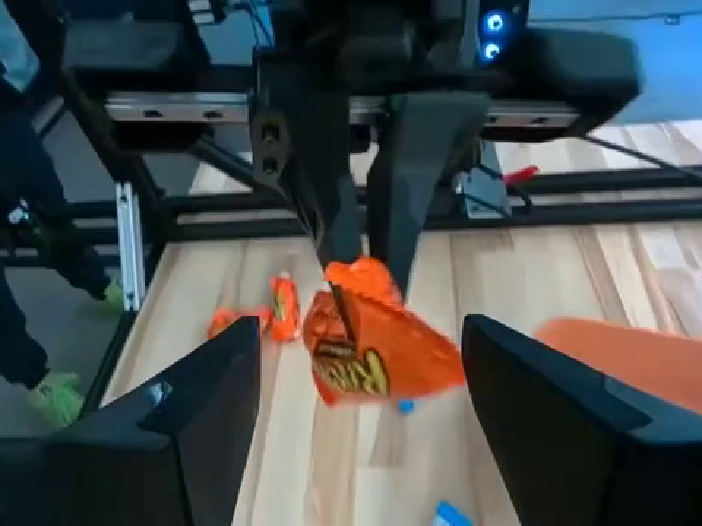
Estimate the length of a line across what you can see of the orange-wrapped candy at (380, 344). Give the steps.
True span: about 4.3 cm
Edges: (363, 257), (392, 400)
Span in pixels = sqrt((392 - 363)^2 + (400 - 257)^2) = 146 px
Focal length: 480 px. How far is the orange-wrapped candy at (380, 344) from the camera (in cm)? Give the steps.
Distance = focal length * true span / span in pixels = 480 * 4.3 / 146 = 14.1 cm
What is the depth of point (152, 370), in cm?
51.7
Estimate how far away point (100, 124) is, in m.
0.17
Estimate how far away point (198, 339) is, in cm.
53.4
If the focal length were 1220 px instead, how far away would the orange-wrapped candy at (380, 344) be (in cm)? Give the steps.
Distance = focal length * true span / span in pixels = 1220 * 4.3 / 146 = 35.9 cm
